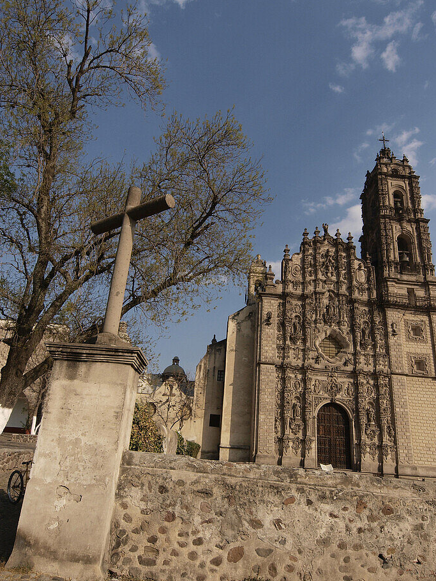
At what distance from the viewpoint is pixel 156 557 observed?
4.23 meters

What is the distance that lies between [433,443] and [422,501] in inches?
710

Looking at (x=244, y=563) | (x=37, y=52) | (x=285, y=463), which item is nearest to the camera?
(x=244, y=563)

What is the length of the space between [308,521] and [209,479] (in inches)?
47.1

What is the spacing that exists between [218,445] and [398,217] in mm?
17958

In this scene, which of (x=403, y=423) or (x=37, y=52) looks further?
(x=403, y=423)

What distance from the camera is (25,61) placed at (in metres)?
10.3

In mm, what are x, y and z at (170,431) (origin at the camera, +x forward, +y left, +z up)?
(20954, 2488, -7447)

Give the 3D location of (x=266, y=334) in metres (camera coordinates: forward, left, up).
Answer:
(21.56, -2.63, -2.38)

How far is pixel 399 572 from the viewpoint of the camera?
4.29m

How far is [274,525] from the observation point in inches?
171

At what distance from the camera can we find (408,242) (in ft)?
82.9

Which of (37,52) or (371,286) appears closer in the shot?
(37,52)

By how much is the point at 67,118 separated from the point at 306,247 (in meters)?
17.2

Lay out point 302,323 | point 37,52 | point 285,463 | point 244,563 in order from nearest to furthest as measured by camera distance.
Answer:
point 244,563 < point 37,52 < point 285,463 < point 302,323

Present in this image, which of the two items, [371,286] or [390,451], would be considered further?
[371,286]

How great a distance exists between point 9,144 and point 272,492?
976 centimetres

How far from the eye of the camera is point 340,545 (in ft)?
14.2

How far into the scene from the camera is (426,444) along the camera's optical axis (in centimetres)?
1963

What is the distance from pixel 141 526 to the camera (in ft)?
14.2

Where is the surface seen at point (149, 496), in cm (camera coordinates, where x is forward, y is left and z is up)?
(443, 77, -232)

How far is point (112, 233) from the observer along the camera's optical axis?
382 inches

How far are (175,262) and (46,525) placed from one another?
700 cm
